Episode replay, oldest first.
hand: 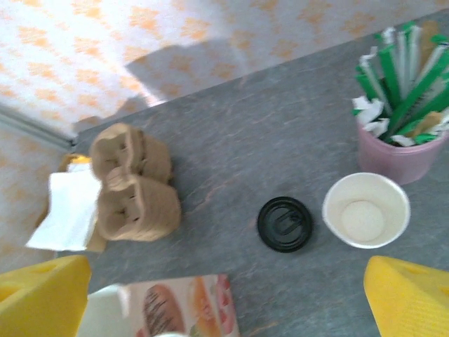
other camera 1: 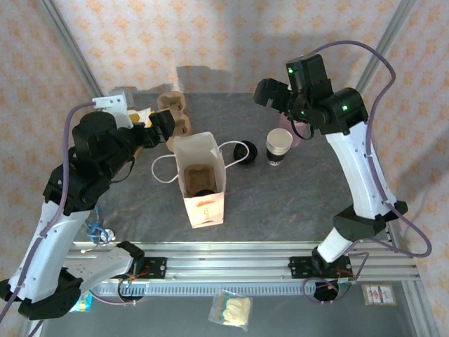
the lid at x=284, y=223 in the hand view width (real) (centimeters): 8.9
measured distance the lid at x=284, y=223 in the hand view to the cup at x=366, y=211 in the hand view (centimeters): 12.8
